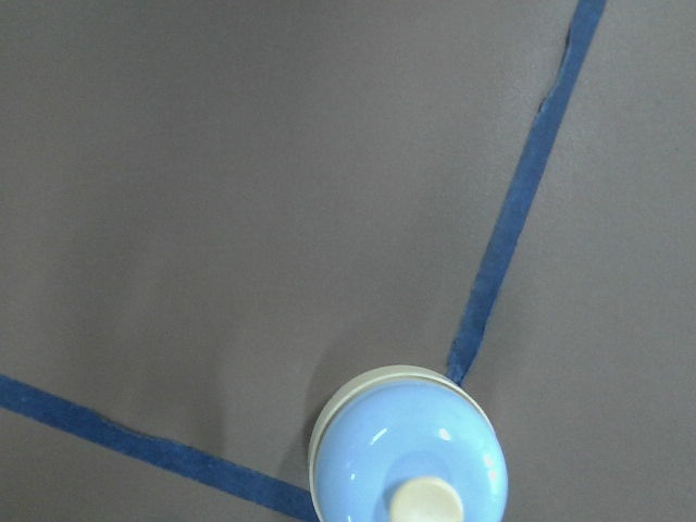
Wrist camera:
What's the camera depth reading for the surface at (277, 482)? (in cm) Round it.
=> 17
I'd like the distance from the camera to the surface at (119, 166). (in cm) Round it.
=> 17
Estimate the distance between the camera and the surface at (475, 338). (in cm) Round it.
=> 18
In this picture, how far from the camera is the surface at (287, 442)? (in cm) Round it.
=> 17
